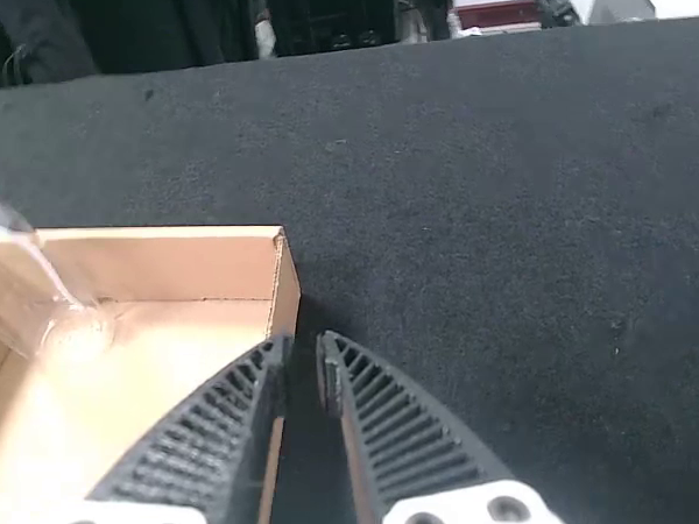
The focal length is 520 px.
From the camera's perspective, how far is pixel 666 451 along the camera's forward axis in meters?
0.21

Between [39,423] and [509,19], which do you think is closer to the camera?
[39,423]

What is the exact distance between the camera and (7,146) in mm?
377

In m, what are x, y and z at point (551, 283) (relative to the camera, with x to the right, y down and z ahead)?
(0.103, 0.011, 0.266)

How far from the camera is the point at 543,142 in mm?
325

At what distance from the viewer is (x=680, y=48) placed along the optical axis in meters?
0.36

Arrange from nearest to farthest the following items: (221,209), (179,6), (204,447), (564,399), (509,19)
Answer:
(204,447) → (564,399) → (221,209) → (179,6) → (509,19)

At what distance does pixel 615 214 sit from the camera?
28.7 centimetres

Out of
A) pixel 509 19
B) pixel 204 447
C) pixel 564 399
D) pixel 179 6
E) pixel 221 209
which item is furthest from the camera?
pixel 509 19

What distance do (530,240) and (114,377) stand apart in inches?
8.87

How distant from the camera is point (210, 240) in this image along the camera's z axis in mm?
241

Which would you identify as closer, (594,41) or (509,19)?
(594,41)

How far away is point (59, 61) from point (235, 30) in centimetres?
34.2

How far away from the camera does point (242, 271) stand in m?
0.26

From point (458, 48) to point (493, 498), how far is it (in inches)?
14.51

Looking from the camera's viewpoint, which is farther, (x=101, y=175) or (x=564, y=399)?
(x=101, y=175)

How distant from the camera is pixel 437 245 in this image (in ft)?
0.94

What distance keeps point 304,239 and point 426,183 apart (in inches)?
3.20

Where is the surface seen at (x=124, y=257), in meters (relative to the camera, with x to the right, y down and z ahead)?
(-0.109, -0.002, 0.256)

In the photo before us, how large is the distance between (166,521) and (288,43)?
1.28 meters

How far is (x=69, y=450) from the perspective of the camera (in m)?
0.24

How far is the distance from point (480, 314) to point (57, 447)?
20.8 cm

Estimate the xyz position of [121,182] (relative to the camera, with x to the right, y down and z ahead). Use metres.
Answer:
(-0.147, -0.051, 0.343)
